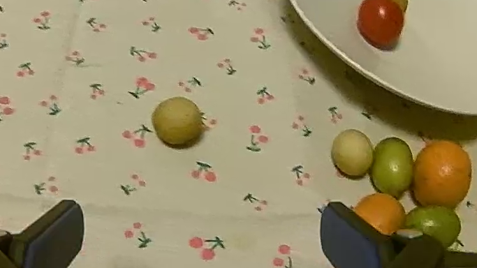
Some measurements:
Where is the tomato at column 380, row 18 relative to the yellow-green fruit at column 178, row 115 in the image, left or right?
Right.

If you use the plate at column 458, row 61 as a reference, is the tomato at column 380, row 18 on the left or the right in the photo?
Left.

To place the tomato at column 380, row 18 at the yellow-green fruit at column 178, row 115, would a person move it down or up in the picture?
Down.

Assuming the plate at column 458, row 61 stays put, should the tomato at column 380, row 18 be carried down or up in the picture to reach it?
Down.

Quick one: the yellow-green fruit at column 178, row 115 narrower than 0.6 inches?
No.

